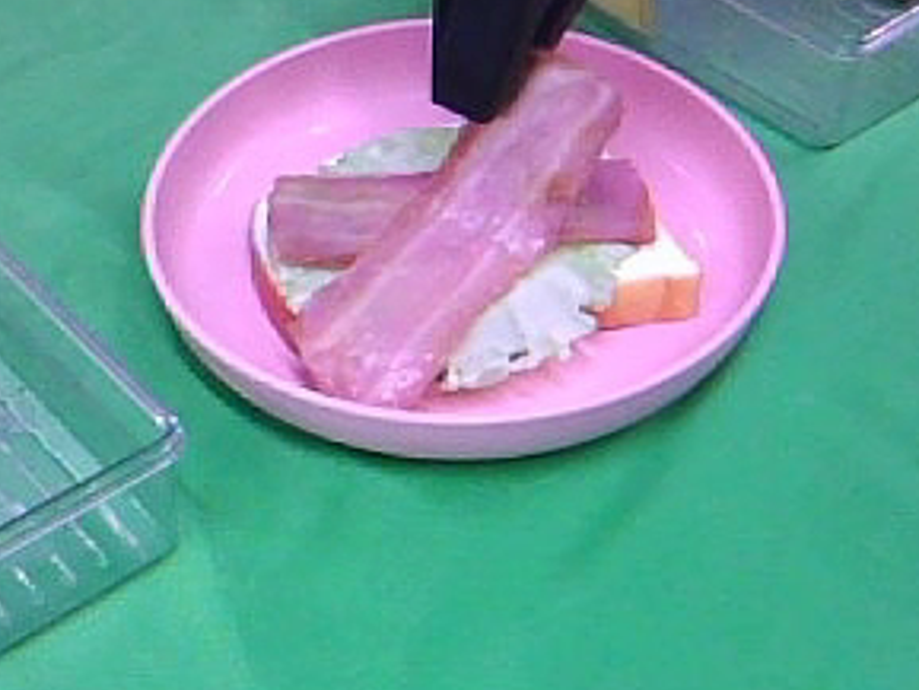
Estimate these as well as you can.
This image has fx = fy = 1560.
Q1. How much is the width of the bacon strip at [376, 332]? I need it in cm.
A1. 4.1cm.

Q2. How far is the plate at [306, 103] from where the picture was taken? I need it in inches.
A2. 22.6in.

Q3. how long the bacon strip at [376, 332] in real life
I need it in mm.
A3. 135mm.

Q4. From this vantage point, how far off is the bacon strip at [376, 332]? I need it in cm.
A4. 48.6cm.

